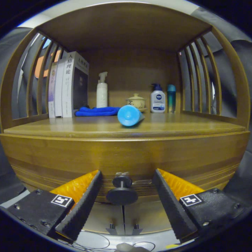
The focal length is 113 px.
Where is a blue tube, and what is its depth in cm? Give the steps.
Pixel: (129, 115)
Endpoints: (119, 121), (138, 109)
Apparent size = sqrt((138 - 119)^2 + (121 - 109)^2) = 22 px
Physical size: about 3.3 cm
Depth = focal length * physical size / apparent size = 113 * 3.3 / 22 = 16.9 cm
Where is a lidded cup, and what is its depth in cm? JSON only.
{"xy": [136, 101], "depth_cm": 39.2}
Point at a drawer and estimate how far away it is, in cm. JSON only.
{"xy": [125, 157], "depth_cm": 13.1}
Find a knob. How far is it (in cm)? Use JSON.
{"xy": [122, 190], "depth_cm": 10.2}
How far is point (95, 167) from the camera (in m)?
0.13
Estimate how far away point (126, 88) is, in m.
0.45
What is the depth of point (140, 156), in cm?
13.2
